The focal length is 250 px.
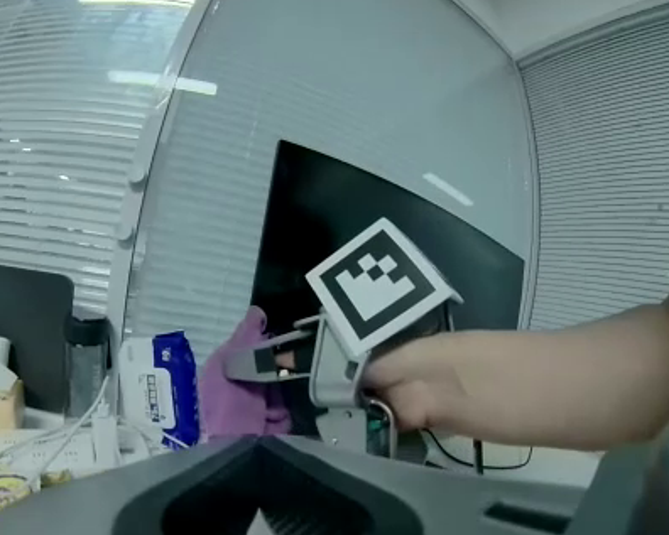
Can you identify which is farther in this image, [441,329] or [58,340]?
[58,340]

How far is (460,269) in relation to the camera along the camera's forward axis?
465 mm

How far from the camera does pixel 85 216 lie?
0.928 feet

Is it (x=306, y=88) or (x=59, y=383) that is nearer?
(x=59, y=383)

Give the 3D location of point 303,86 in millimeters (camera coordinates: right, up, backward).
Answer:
(-46, 388, -510)

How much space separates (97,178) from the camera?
0.970ft

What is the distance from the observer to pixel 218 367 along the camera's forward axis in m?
0.20

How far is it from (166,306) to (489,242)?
0.61 metres

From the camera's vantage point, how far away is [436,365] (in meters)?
0.15

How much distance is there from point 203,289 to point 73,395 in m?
0.27

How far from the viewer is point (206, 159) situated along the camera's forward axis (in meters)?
0.40

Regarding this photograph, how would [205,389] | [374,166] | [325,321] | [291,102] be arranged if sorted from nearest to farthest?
[325,321], [205,389], [291,102], [374,166]

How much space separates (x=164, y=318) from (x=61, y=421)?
0.26 meters

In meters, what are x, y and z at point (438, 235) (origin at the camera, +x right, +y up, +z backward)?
(0.171, 0.055, -0.435)

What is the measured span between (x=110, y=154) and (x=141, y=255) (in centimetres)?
18.4

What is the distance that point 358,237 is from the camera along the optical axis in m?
0.17

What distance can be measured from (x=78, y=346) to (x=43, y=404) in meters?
0.15

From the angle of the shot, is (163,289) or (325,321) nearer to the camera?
(325,321)

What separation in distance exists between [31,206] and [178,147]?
0.896ft

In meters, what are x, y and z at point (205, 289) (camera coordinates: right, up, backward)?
(-0.213, -0.032, -0.387)

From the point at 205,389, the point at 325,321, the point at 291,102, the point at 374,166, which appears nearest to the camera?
the point at 325,321

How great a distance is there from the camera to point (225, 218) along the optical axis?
41.4 cm

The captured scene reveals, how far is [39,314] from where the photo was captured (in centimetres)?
21.1
